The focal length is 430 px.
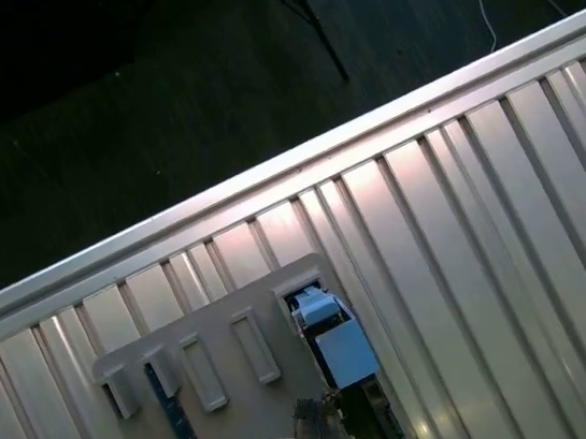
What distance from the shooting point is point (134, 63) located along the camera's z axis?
47.16 inches

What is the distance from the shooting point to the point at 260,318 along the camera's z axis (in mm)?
337

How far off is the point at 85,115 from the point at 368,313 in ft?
3.635

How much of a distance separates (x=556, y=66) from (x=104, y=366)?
0.454m

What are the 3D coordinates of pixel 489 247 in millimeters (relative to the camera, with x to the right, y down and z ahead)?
(165, 24, 356)

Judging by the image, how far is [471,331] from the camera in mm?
349

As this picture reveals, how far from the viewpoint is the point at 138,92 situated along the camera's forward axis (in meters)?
1.190

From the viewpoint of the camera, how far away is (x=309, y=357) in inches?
13.15

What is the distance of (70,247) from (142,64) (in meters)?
0.543

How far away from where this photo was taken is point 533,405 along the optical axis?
345 millimetres

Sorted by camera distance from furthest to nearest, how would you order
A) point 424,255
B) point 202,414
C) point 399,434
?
point 424,255 > point 202,414 > point 399,434

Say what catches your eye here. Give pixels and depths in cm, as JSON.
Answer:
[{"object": "holder", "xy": [230, 348], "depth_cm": 33.3}, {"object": "disk", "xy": [322, 313], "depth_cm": 18.9}]

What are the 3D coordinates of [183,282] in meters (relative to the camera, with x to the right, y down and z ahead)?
(-0.090, 0.052, 0.347)

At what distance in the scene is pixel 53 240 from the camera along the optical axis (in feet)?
3.757

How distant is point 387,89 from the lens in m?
1.209

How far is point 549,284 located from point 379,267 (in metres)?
0.145

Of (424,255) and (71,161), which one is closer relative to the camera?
(424,255)

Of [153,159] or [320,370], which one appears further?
[153,159]
